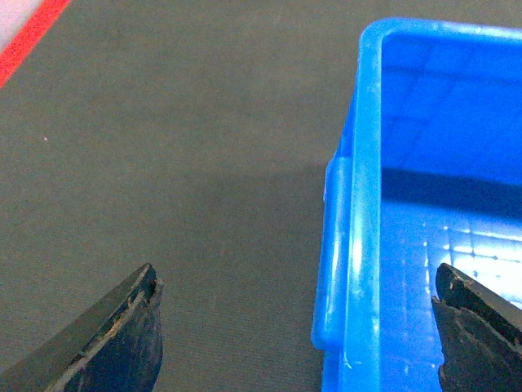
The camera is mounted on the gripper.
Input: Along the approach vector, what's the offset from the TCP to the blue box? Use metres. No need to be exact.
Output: 0.23 m.
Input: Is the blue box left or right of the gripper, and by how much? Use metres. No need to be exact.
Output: Right 0.15 m.
